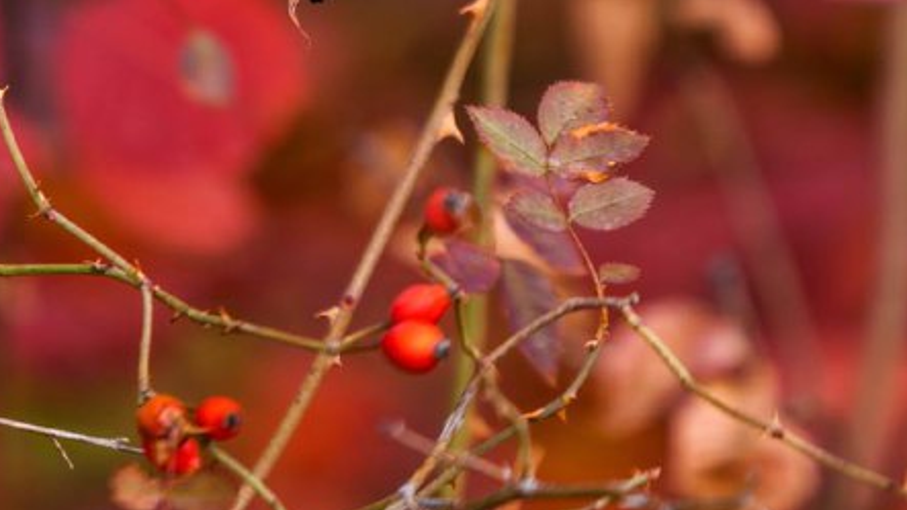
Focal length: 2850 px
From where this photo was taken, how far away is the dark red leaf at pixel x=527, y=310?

Approximately 49.8 cm.

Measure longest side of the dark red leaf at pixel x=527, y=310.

Looks like 2.2 cm.

